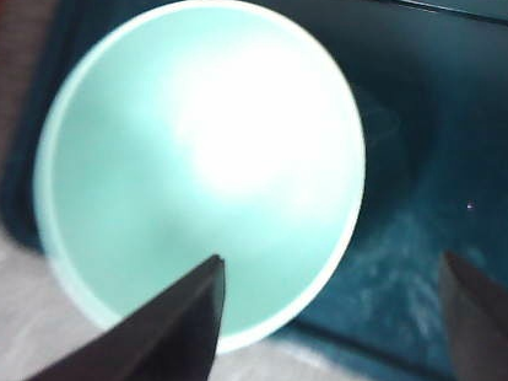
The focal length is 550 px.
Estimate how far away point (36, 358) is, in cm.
26.0
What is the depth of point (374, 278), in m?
0.23
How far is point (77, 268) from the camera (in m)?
0.20
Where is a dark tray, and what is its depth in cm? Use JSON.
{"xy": [504, 154], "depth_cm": 22.0}
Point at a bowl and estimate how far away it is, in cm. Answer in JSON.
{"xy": [199, 165], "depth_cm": 24.7}
